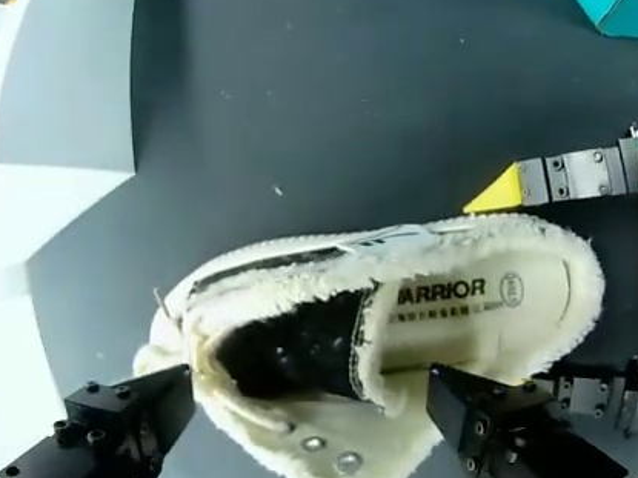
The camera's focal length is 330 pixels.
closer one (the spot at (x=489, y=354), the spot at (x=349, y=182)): spot at (x=489, y=354)
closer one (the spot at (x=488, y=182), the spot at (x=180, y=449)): spot at (x=488, y=182)
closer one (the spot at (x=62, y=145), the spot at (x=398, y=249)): spot at (x=398, y=249)
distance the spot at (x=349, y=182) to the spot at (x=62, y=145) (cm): 21.7
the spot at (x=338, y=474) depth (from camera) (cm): 10.1
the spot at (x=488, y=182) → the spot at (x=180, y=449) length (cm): 35.7
